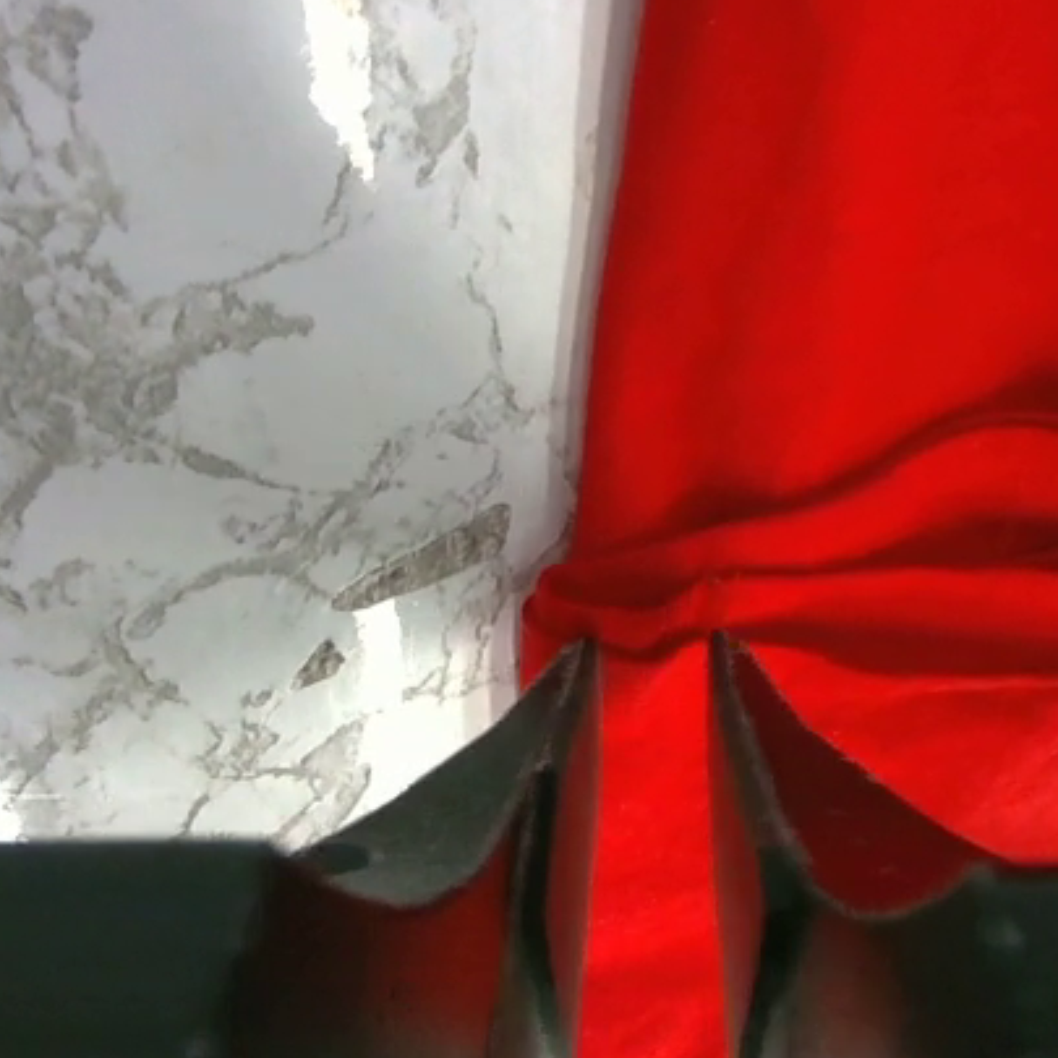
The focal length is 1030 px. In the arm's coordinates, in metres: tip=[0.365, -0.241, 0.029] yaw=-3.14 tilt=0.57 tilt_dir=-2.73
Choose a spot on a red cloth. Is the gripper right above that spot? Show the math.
Red cloth: pixel (1025, 207)
Going straight down, the gripper lands at: (633, 637)
Gap right in the image ≈ 0.067 m
Gap up in the image ≈ 0.052 m
Image right, in the arm's axes = (cos(yaw), sin(yaw)) = (cos(-3.14), sin(-3.14)) = (-1.000, -0.002)
Image up, in the arm's axes = (-sin(yaw), cos(yaw)) = (0.002, -1.000)
Move = gap right · image right + gap up · image up = 0.067 · (-1.000, -0.002) + 0.052 · (0.002, -1.000) = (-0.067, -0.052) m
New position = tip + move = (0.365, -0.241) + (-0.067, -0.052) = (0.298, -0.293) m
Length of the move = √((-0.067)² + (-0.052)²) = 0.085 m
Lined up (within 0.02 m)? 0.085 ≥ 0.02, so no
